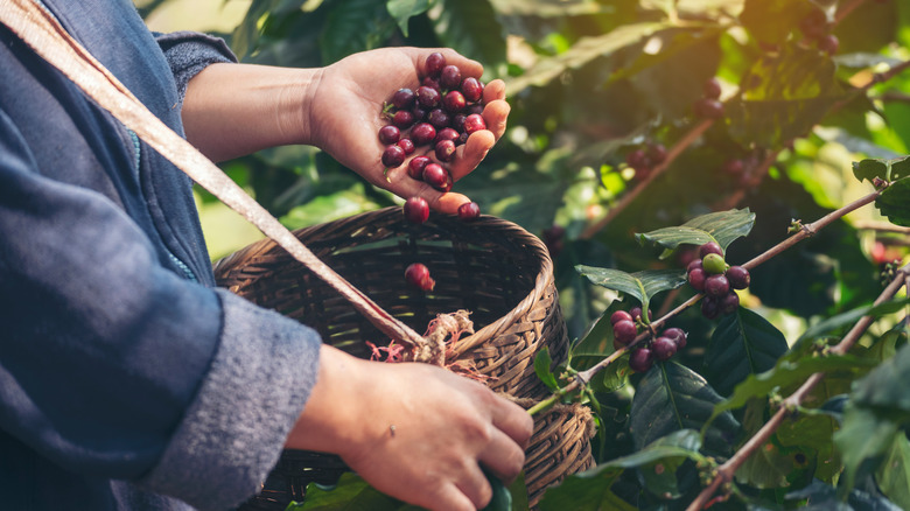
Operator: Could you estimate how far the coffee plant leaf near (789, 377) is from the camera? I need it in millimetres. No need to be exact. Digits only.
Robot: 595
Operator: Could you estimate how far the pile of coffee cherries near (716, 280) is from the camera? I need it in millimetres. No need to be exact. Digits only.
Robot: 712
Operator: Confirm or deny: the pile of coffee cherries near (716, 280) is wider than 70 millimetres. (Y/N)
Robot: N
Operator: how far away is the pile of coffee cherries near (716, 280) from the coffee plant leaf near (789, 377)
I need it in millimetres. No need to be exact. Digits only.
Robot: 130
